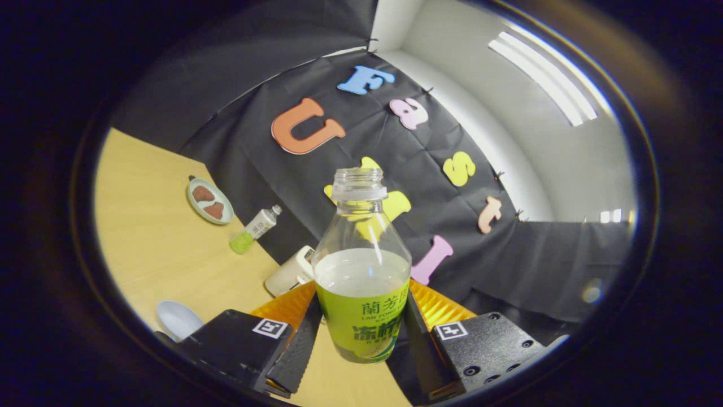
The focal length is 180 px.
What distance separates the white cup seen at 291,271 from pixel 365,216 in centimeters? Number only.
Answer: 43.6
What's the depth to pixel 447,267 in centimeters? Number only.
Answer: 90.3
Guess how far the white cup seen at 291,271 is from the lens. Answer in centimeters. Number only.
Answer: 43.5
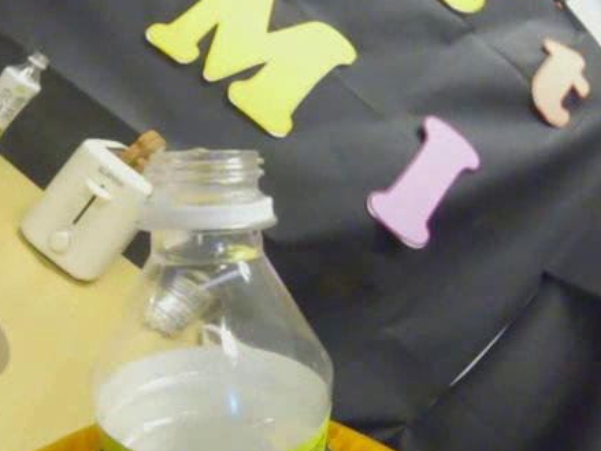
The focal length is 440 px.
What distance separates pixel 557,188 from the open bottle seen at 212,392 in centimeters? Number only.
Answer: 118.6
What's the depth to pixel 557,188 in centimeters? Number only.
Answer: 102.3
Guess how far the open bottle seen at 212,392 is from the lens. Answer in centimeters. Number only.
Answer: 8.6
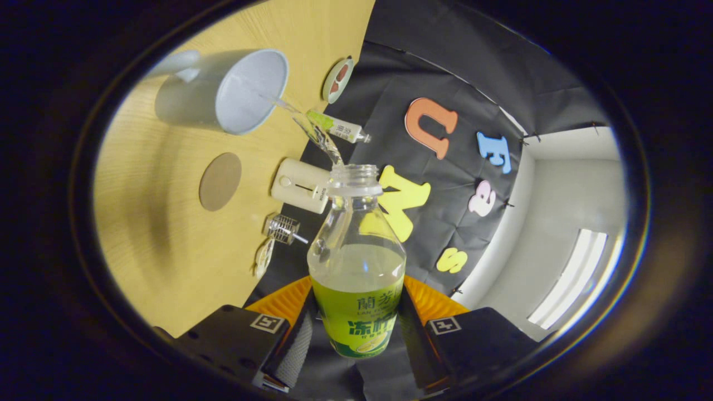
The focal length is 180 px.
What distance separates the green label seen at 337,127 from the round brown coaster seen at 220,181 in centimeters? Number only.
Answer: 35.2
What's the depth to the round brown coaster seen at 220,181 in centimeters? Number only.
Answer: 27.4
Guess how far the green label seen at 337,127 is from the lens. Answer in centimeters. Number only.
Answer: 47.0
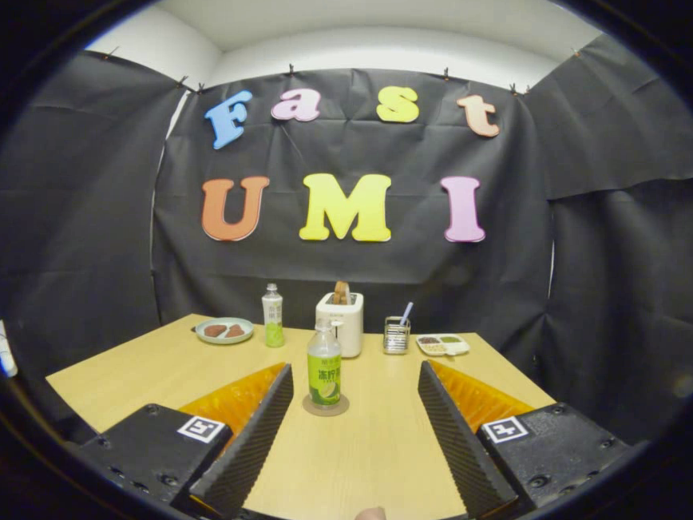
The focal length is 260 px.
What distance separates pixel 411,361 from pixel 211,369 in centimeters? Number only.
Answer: 53.4
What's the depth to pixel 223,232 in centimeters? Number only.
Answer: 99.2
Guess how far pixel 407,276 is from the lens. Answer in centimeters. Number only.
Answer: 94.4
